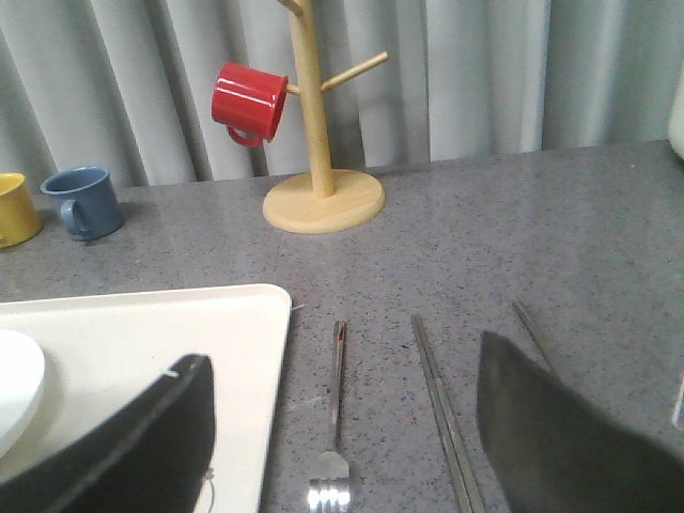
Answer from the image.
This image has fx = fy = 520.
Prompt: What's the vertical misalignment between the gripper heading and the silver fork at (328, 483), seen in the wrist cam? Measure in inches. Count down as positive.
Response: 7.0

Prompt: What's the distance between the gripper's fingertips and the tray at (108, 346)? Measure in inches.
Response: 15.4

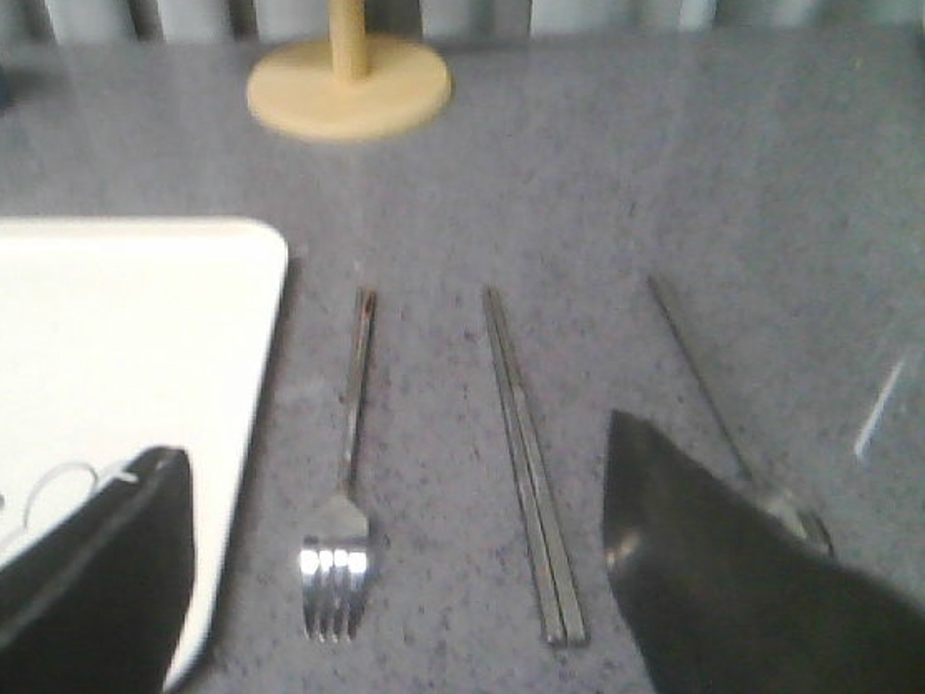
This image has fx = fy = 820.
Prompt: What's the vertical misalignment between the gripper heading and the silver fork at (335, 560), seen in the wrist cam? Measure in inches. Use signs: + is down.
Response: 5.5

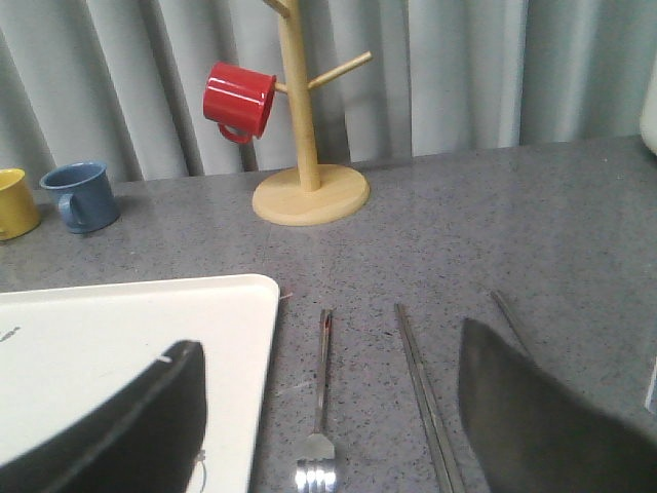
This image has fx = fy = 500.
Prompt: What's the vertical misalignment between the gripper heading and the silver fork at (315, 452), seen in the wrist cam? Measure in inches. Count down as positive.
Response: 7.0

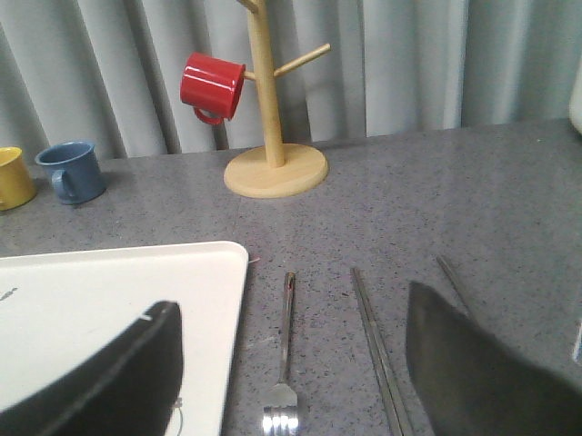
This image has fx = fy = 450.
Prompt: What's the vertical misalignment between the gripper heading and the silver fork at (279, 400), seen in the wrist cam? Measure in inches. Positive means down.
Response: 7.0

